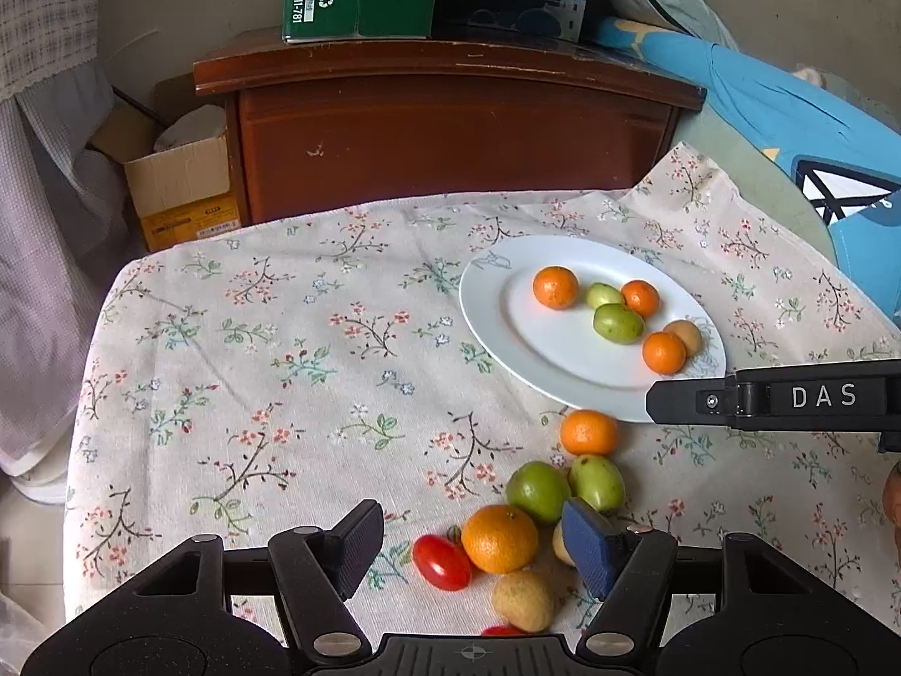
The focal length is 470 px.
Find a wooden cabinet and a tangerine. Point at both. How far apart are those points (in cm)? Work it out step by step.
Wooden cabinet: pixel (448, 133), depth ≈ 36.9 cm
Tangerine: pixel (499, 539), depth ≈ 19.5 cm
Offset in the image plane ≈ 29.9 cm
Depth offset = 36.9 - 19.5 = 17.4 cm
Total distance = √(offset in the image plane² + depth offset²) = √(29.9² + 17.4²) = 34.6 cm
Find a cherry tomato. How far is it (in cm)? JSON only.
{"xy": [441, 562], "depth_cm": 19.5}
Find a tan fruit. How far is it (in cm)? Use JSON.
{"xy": [524, 601], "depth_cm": 18.0}
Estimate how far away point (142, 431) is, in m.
0.226
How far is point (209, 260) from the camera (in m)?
0.332
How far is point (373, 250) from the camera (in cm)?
36.5
